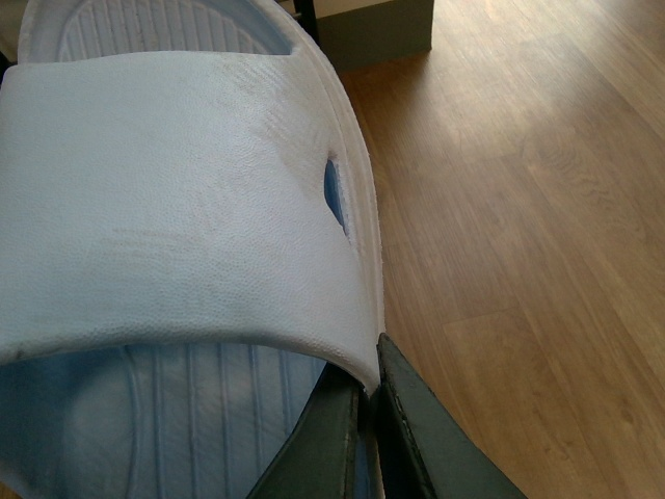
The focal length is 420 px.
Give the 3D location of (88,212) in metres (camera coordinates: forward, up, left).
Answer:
(0.070, 0.007, 0.042)

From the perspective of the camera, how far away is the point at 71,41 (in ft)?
0.385

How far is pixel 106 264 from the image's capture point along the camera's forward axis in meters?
0.066

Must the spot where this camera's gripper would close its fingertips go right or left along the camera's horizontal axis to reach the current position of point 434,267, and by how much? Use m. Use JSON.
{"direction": "right", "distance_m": 0.139}

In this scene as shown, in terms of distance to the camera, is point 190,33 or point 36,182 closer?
point 36,182

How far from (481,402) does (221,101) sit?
0.500 metres

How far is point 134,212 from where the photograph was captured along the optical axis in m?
0.070

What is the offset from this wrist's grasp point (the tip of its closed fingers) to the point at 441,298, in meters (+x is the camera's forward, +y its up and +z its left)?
(0.469, -0.039, -0.141)

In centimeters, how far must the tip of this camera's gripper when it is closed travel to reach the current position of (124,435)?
6.9

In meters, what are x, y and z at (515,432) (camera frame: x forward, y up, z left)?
(0.473, -0.206, -0.211)

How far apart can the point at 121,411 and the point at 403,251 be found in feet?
1.743

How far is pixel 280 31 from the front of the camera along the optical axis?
11.4 centimetres

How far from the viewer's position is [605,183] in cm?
63.4

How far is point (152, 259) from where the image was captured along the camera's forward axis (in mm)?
66

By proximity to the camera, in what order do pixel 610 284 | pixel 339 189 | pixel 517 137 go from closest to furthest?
pixel 339 189, pixel 610 284, pixel 517 137

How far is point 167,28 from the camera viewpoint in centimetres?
11.9

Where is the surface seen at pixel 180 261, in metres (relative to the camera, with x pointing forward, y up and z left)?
(0.066, -0.001, 0.024)

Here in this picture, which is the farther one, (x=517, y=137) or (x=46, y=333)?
(x=517, y=137)

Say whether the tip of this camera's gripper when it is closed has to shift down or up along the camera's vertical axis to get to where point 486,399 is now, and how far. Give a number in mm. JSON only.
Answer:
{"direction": "down", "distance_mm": 152}

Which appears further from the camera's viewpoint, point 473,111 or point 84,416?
point 473,111

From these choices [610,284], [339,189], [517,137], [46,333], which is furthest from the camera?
[517,137]

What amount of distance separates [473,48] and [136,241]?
0.938 m

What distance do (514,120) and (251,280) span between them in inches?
30.37

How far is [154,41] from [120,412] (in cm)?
10.6

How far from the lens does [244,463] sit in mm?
106

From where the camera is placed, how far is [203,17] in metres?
0.117
